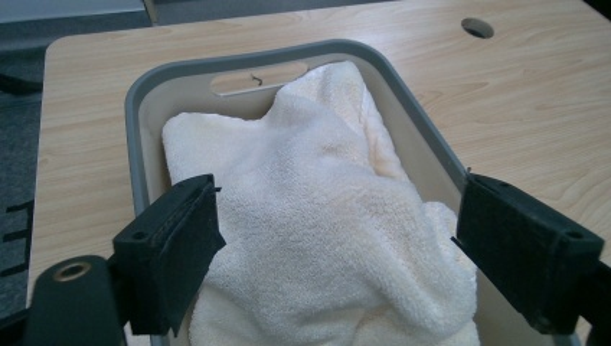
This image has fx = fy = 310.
What distance is point (438,91) from the camera at? -> approximately 37.1 cm
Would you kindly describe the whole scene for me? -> A fluffy, cream-coloured towel lies bunched up inside a pale bin with a grey rim. The bin rests on a light wood-grain table with a round hole in its top, and dark flooring shows at the left. Two black gripper jaws reach in from the sides of the view.
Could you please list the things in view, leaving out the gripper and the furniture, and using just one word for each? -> Towel, bin
What's the extra depth of point (20,286) beyond point (283,54)? -> approximately 49.8 cm
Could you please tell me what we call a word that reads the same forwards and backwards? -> A palindrome
How far away from the viewer does point (28,38) sit? -> approximately 114.1 cm
Given the towel near (324,216) and the bin near (136,108), return the one farther from the camera. -> the bin
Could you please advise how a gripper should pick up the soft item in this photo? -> Pinch a raised fold of the fabric gently between the jaws and lift it slowly.
